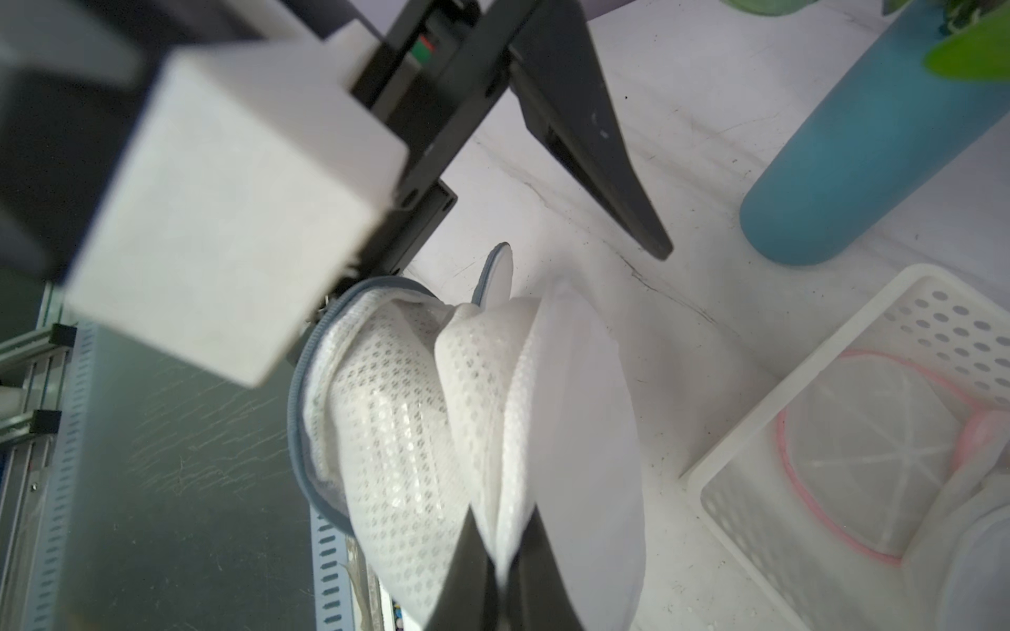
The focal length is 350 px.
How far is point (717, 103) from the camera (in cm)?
44.1
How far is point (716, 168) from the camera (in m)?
0.415
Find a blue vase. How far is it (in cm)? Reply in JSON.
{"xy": [896, 119], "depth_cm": 21.7}
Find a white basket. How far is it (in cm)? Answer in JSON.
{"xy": [801, 577], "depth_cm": 29.1}
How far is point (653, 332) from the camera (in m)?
0.373
